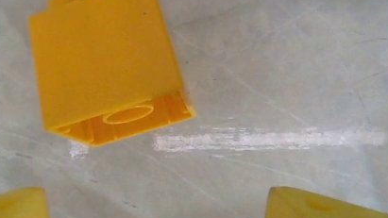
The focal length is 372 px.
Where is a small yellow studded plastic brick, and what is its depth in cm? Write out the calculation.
Pixel: (104, 60)
Opposite edges: (38, 82), (170, 41)
Size in the image = √((170 − 38)² + (82 − 41)²) = 138 px
Real size ≈ 3.1 cm
Distance = focal length × real size ÷ size in the image = 372 × 3.1 ÷ 138 = 8.4 cm
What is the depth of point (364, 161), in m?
0.12
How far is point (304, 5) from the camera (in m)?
0.10
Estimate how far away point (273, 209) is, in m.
0.09
